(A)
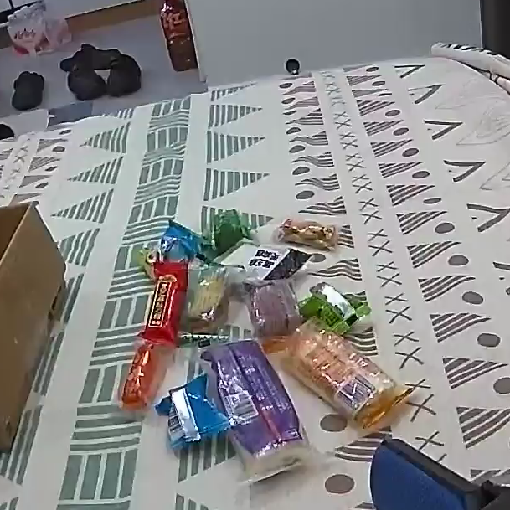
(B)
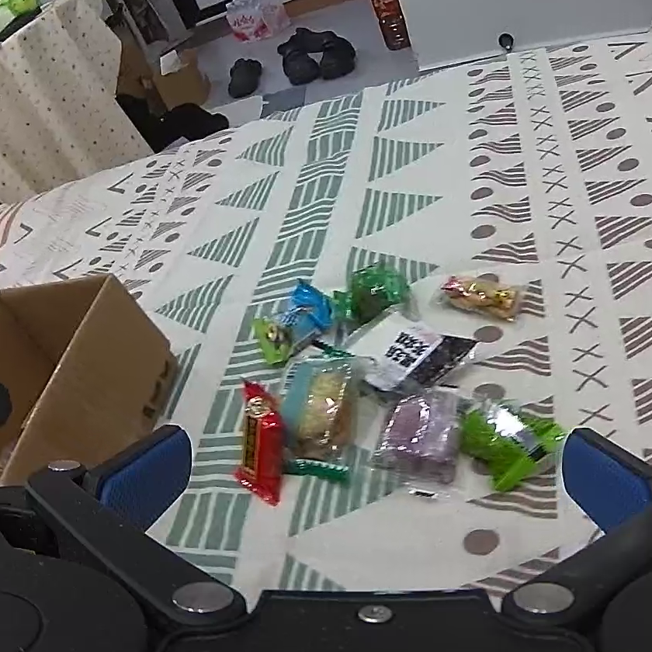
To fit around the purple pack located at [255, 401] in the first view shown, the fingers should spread 4.3 cm.
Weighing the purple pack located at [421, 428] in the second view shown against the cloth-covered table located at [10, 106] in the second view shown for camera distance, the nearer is the purple pack.
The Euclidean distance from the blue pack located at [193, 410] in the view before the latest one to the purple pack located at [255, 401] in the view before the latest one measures 4.1 cm.
